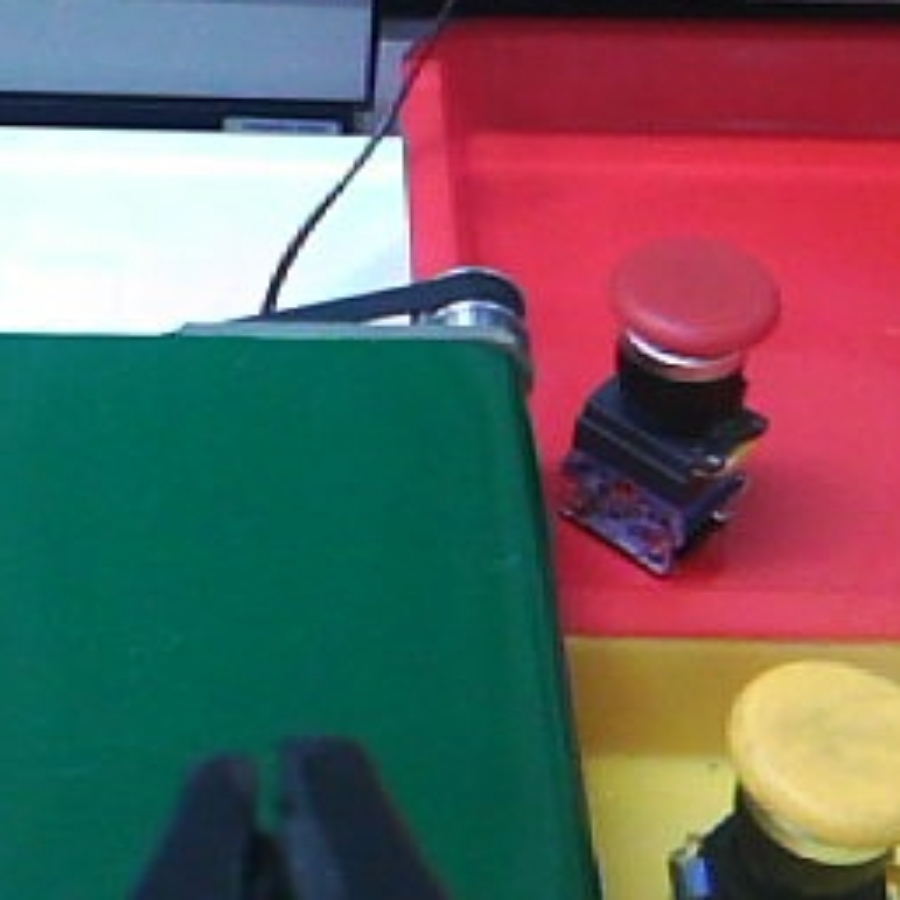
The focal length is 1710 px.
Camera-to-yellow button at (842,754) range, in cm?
~29.5 centimetres
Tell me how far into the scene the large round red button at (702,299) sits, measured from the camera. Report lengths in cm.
~38.3 centimetres
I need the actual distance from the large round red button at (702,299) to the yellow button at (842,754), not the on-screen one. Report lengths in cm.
~12.2 centimetres
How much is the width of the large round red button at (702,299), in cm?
~3.6 centimetres
